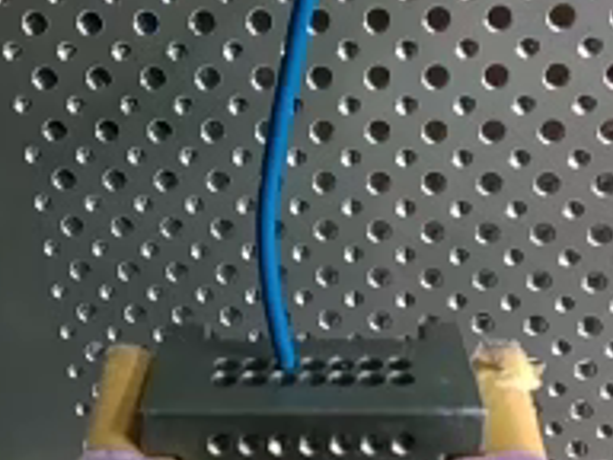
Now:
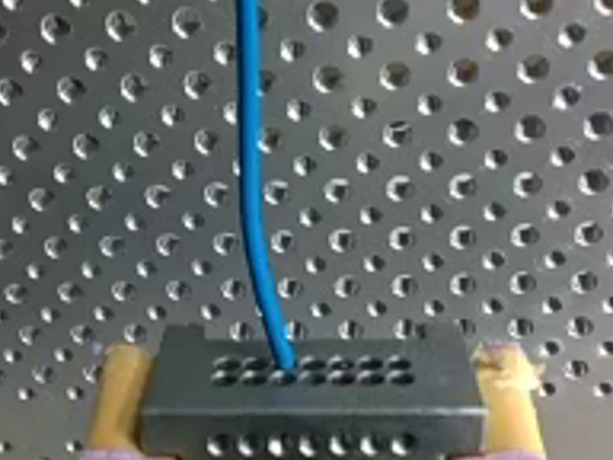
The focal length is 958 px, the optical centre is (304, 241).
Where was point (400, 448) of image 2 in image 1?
moved
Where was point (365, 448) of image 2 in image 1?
moved
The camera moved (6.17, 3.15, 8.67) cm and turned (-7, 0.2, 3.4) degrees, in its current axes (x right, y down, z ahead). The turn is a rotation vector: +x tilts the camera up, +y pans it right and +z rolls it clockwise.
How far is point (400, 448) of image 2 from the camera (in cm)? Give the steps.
Same point in image 1: it moved, so can't triangulate
Depth: about 11.3 cm
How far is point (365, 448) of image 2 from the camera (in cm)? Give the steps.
Same point in image 1: it moved, so can't triangulate
Depth: about 11.2 cm
